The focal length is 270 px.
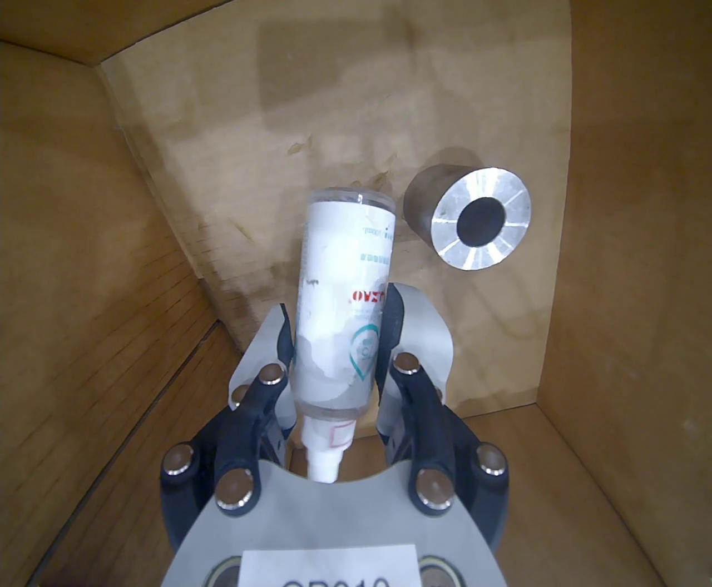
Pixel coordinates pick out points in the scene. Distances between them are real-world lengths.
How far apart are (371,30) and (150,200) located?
0.518ft

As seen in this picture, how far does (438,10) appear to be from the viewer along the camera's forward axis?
125 mm

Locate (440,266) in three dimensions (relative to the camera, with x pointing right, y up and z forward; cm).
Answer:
(6.2, 1.7, 18.3)

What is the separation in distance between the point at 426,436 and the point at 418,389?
13mm

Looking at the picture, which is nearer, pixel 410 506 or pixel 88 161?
pixel 410 506

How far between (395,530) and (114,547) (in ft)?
0.403

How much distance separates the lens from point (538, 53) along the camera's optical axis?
5.22 inches

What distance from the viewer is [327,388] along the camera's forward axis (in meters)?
0.102

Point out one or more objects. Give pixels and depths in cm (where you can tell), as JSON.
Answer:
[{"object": "short metal cylinder", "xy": [471, 215]}, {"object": "white labelled bottle", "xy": [342, 289], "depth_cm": 11.3}]

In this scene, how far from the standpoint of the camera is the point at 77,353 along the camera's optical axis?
0.106 meters

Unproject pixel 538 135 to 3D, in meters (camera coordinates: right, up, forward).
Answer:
(0.112, 0.093, 0.150)

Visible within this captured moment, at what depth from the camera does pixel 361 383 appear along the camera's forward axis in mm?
104

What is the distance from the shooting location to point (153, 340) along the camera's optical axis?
0.144 m

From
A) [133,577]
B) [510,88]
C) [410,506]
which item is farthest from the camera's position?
[510,88]

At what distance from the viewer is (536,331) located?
0.206 metres

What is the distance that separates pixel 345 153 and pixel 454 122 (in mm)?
65

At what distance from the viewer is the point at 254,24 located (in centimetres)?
12.7

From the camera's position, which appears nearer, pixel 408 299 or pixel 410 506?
pixel 410 506
